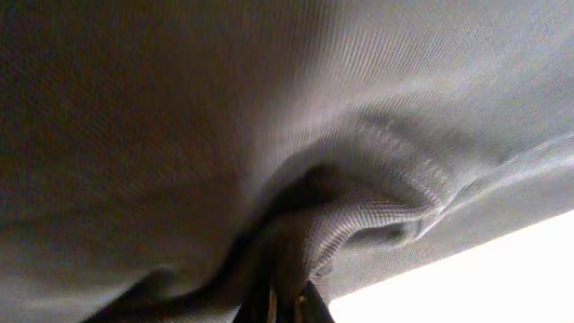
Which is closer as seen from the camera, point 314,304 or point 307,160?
point 314,304

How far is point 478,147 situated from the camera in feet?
0.389

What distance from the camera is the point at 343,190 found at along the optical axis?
4.28 inches

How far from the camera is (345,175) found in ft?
0.356

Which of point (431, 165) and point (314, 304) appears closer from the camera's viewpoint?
point (314, 304)

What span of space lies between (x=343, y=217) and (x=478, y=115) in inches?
2.18

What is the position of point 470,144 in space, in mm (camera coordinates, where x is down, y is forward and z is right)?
(-6, 117, 62)

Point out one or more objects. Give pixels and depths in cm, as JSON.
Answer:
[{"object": "black T-shirt", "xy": [372, 191], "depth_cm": 11.0}]

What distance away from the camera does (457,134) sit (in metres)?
0.115

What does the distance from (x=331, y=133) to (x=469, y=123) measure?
0.048 meters

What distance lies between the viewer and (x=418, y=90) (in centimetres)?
10.2

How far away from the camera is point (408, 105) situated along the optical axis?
0.343 ft

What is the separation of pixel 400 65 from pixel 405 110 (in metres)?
0.016

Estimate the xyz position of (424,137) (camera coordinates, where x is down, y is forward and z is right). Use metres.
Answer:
(-0.007, 0.111, 0.043)

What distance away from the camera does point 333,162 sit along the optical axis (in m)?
0.106

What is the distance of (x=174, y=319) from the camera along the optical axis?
4.72 inches
